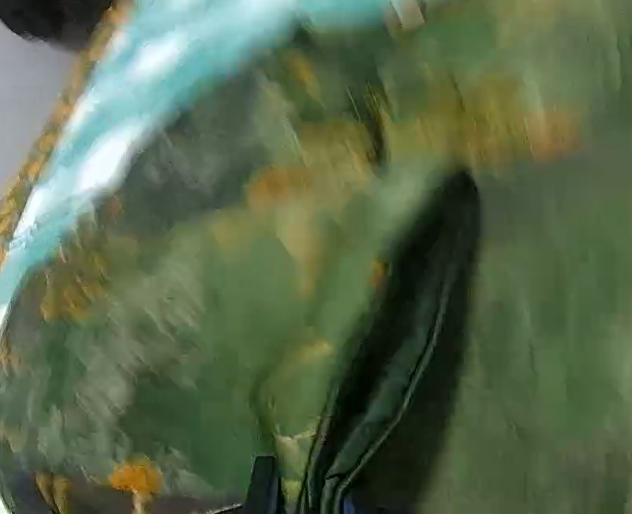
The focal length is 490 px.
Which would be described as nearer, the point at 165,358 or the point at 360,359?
the point at 360,359

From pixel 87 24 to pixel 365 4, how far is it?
2.200m

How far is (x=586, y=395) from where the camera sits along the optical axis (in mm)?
111

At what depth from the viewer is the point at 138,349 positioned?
0.194 meters

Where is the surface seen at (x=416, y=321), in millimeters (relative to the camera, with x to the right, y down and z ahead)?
(28, 17, 132)

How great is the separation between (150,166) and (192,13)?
35.5 cm

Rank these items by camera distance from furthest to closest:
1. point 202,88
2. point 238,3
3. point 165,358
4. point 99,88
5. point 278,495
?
point 99,88
point 238,3
point 202,88
point 165,358
point 278,495

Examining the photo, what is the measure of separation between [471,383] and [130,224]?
224 mm

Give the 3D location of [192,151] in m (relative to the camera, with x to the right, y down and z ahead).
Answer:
(-0.073, -0.064, 0.282)

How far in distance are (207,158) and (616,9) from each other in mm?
225

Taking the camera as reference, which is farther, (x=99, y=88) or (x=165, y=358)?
(x=99, y=88)

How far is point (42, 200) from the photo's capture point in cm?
51.3

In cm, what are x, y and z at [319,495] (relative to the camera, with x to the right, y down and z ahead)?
(0.1, 5.4, 10.3)

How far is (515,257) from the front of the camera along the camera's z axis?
0.466 ft

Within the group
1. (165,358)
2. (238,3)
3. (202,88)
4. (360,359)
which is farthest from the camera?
(238,3)

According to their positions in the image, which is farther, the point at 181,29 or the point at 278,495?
the point at 181,29

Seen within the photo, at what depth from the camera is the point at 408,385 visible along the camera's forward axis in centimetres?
12.5

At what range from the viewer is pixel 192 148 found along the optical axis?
28.3cm

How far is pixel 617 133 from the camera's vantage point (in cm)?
14.2

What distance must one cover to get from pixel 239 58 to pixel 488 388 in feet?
1.152

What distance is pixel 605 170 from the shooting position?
0.139 m

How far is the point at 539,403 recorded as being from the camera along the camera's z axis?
11.8 cm

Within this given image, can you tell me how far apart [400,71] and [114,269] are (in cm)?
18.2
